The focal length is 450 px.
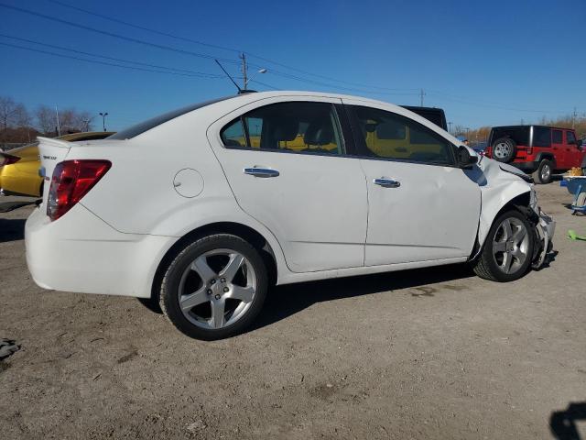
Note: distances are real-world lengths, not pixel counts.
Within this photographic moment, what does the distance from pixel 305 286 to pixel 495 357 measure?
190 cm

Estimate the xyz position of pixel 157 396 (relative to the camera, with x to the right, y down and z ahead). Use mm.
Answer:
(-724, 945, 2410)

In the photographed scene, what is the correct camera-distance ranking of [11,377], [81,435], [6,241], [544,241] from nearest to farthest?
1. [81,435]
2. [11,377]
3. [544,241]
4. [6,241]

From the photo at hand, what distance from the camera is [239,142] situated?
3123 mm

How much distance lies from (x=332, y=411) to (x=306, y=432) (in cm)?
22

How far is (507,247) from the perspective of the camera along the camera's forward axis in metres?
4.33

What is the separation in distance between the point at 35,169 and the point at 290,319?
679 centimetres

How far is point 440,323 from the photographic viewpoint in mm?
3404

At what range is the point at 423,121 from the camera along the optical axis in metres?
3.96

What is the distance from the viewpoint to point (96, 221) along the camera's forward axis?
8.77 ft

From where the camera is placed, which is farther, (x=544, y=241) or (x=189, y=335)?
(x=544, y=241)

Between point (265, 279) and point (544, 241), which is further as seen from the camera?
point (544, 241)

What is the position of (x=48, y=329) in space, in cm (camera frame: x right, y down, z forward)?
(-174, 78, 320)

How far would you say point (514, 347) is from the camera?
118 inches

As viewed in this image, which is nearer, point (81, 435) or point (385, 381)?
point (81, 435)

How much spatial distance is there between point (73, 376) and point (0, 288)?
2.01 metres

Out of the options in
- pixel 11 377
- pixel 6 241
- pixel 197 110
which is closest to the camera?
pixel 11 377

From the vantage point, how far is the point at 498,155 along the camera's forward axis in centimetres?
1611

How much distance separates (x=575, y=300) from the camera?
393 cm

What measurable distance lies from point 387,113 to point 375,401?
2.37 m

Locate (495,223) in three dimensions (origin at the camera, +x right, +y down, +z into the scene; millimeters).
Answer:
(1886, 30, 4180)

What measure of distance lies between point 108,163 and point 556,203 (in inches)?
447

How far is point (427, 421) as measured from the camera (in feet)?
7.30
